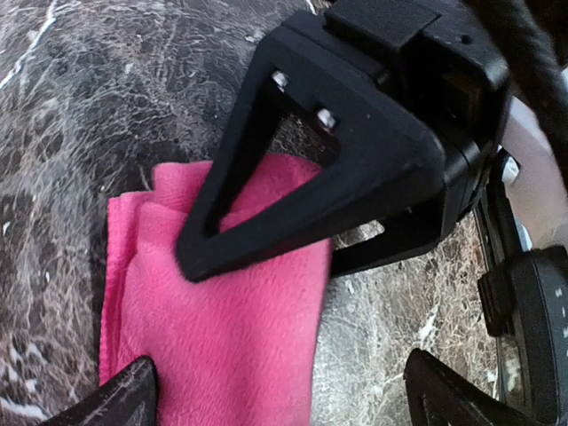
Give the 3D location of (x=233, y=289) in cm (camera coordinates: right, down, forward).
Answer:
(-1.3, 2.4, 9.3)

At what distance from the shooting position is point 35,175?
0.12m

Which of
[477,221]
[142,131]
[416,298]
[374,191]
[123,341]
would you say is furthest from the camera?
[477,221]

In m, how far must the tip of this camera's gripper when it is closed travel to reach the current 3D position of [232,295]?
0.03

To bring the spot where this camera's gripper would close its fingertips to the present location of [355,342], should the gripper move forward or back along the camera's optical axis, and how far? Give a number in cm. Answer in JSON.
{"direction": "forward", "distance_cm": 5.7}

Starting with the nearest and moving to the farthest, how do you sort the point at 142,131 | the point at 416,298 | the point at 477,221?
the point at 142,131
the point at 416,298
the point at 477,221

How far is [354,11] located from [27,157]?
16.3 cm

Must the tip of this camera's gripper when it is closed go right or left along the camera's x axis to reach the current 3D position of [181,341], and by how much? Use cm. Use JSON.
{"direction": "left", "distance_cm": 3.4}

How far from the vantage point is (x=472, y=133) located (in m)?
0.07

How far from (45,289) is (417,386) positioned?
15.5 centimetres

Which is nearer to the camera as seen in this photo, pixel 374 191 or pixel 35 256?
pixel 374 191

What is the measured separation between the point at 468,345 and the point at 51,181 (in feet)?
0.92

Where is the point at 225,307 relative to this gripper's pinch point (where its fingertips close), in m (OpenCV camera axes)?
(-0.018, -0.024, 0.000)

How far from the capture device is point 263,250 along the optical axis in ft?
0.26

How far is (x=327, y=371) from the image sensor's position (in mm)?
140

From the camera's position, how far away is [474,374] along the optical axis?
171mm

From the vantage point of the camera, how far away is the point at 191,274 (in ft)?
0.31

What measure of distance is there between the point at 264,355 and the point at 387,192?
59mm

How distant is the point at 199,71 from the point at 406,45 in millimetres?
142

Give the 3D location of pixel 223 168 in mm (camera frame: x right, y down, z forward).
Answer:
(-17, -14, 93)

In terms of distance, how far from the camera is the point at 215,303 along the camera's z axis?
0.09m

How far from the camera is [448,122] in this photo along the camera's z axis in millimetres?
74

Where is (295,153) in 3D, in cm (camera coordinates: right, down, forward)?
(1.1, -3.5, 17.3)

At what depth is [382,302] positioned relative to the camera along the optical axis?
16.3 centimetres

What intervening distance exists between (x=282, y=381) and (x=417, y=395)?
0.150 feet

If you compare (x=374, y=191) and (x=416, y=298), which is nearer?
(x=374, y=191)

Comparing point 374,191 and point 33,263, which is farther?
point 33,263
